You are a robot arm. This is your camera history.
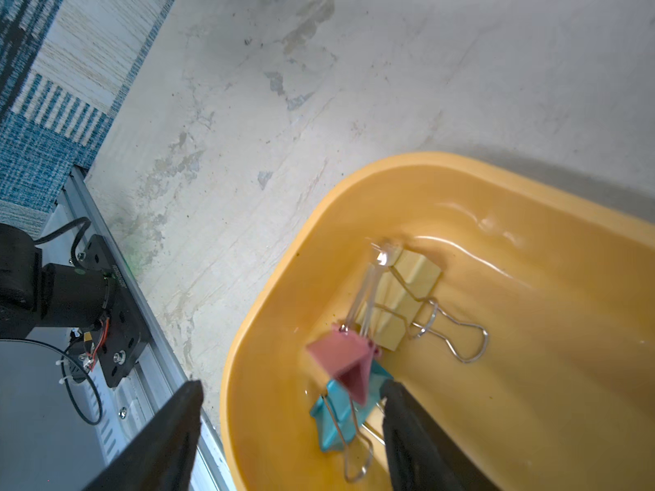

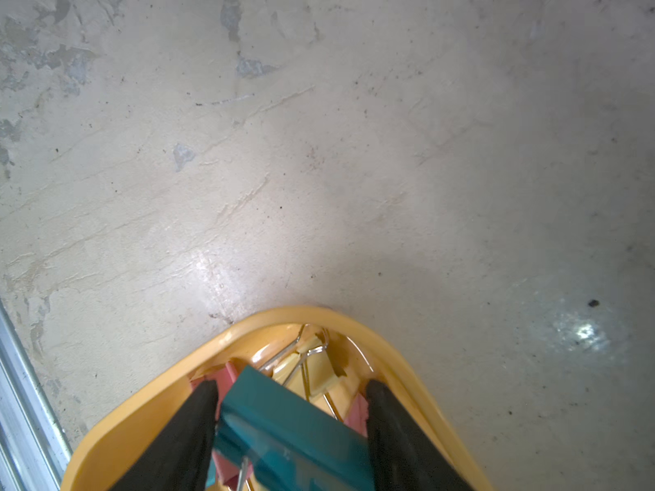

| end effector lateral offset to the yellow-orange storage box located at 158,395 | Left by 5.5 cm |
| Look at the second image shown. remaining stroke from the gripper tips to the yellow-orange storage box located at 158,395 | 1.1 cm |
